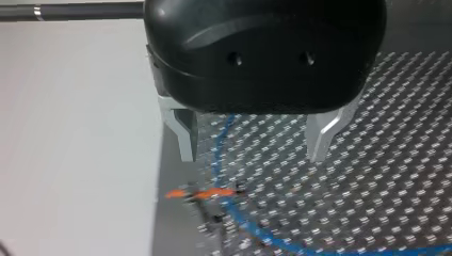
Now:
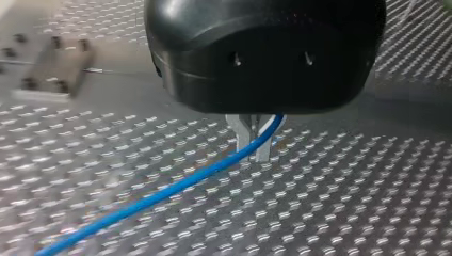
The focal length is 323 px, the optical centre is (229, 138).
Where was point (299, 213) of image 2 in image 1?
[424, 105]
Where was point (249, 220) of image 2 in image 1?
[393, 111]
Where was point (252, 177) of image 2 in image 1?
[388, 86]
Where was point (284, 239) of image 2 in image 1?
[417, 120]
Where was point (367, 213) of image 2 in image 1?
out of view
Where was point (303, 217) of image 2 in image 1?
[428, 107]
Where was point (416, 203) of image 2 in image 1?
out of view
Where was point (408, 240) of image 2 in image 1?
out of view
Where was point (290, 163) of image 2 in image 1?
[413, 75]
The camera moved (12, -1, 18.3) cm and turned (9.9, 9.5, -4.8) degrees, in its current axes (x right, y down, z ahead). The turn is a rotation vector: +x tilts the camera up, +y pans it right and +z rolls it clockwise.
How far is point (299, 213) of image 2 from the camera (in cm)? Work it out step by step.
Same point in image 1: (424, 105)
Lens distortion: small
Without the rotation = (424, 105) rotated by (-9.9, -9.5, 4.8) degrees = (357, 174)
Shift in x = 357 - 299 = 58 px
Pixels from centre = 357 - 229 = 128 px
Depth = (focal length · move right - pixels from centre · move ahead) / shift = (323 · 12 - 128 · 18.3) / 58 = (3876 - 2342.4) / 58 = 1533.6 / 58 = 26.4 cm
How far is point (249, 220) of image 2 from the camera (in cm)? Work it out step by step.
Same point in image 1: (393, 111)
Lens distortion: small
Without the rotation = (393, 111) rotated by (-9.9, -9.5, 4.8) degrees = (330, 178)
Shift in x = 330 - 249 = 81 px
Pixels from centre = 330 - 229 = 101 px
Depth = (focal length · move right - pixels from centre · move ahead) / shift = (323 · 12 - 101 · 18.3) / 81 = (3876 - 1848.3) / 81 = 2027.7 / 81 = 25.0 cm
